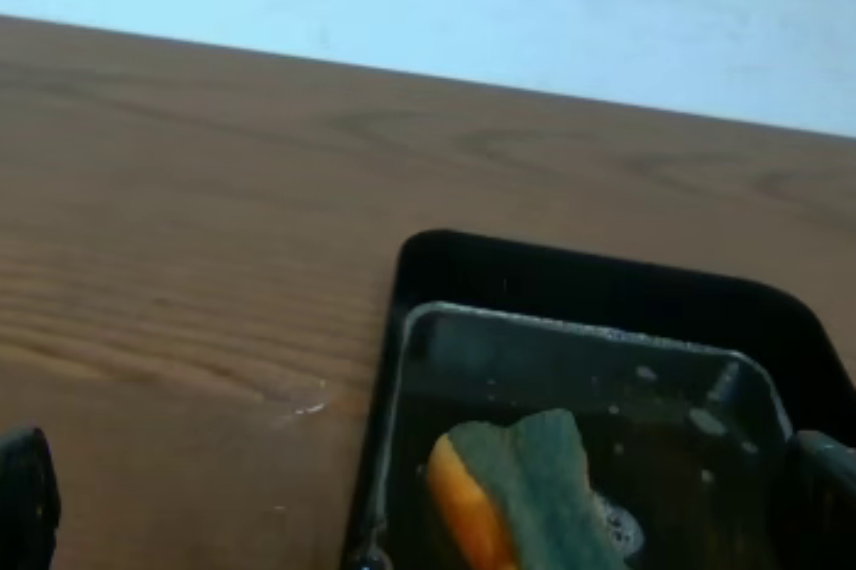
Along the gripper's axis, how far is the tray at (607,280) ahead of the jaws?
Projected onto the approach axis, the distance from the fingertips to the tray at (607,280) comes to 24.2 cm.
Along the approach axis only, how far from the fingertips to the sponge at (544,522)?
Looking down the gripper's axis, the fingertips are behind the sponge at (544,522) by 10.7 cm.
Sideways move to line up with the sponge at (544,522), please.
The left-right offset of the sponge at (544,522) with respect to the end effector is 4.1 cm right.
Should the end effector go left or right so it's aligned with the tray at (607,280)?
In the photo, the tray at (607,280) is found to the right of the gripper.
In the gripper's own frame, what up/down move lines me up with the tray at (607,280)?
The TCP, moving up or down in the gripper's own frame to center on the tray at (607,280), needs to go 12.6 cm down.
